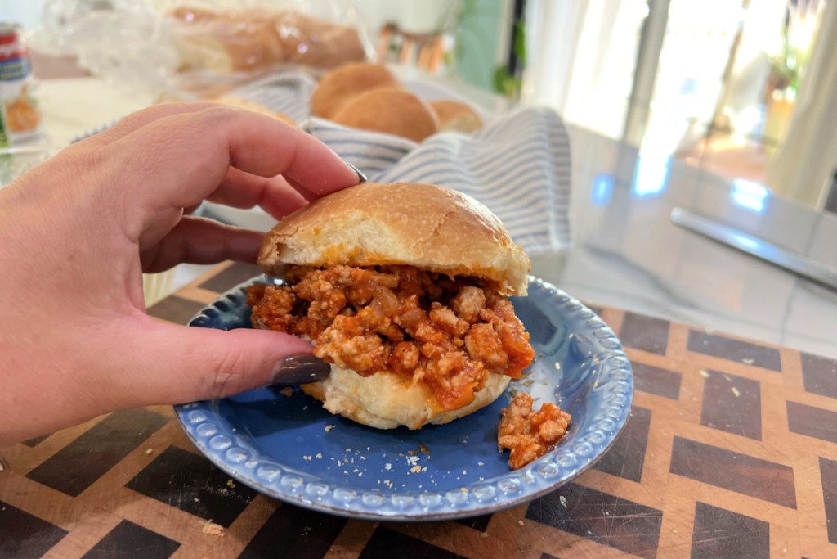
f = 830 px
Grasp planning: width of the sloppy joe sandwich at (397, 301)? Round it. 0.09 meters.
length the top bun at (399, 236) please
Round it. 0.09 meters.
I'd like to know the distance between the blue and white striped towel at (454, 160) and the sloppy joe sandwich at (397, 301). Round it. 0.18 meters.
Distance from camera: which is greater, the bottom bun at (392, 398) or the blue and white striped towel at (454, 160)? The blue and white striped towel.
